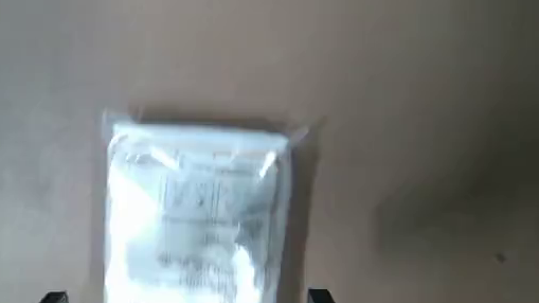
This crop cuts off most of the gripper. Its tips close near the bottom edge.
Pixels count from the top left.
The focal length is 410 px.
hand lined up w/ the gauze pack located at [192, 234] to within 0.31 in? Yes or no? No.
